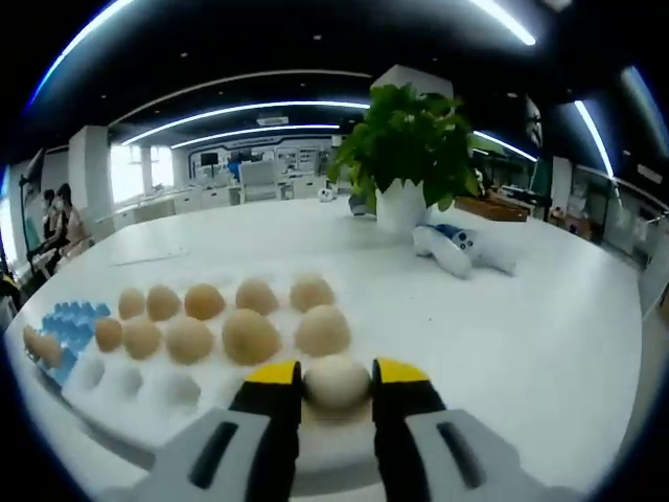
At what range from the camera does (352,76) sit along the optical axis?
9.448 ft

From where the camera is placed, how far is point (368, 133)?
0.37 m

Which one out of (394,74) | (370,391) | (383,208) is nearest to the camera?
(370,391)

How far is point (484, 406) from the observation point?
0.351 ft

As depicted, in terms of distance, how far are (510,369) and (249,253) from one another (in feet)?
1.37

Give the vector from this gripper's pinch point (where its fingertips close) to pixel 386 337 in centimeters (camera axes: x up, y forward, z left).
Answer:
(-1.7, 6.3, -3.4)

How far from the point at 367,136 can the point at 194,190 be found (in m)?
2.57

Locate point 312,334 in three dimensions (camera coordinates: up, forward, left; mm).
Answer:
(-49, 138, 17)

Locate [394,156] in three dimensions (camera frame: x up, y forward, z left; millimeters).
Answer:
(183, 352, -102)

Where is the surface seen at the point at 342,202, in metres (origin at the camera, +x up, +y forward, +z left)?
(0.227, 0.861, -0.019)

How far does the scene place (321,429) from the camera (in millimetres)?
93

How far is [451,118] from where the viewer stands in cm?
30.4

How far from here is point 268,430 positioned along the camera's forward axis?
48mm

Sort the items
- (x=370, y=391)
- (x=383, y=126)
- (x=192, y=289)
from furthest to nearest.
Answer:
(x=383, y=126)
(x=192, y=289)
(x=370, y=391)

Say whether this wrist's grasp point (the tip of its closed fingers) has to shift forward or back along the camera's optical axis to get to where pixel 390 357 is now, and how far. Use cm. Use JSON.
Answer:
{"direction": "forward", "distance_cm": 4.0}

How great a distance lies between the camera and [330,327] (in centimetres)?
14.0

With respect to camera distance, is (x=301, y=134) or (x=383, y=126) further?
(x=301, y=134)

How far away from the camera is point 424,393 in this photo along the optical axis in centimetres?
6.7

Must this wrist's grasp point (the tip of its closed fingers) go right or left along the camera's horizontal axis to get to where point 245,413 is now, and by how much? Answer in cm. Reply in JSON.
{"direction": "left", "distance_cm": 4.1}

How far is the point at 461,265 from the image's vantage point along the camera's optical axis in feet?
0.95

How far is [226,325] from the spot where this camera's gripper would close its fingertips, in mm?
92

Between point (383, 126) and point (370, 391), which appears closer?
point (370, 391)

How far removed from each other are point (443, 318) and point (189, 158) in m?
7.48

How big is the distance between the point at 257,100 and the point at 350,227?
4.80m

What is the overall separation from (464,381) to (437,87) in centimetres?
366.0

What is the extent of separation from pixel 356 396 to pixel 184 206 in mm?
2869

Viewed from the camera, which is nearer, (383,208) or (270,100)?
(383,208)
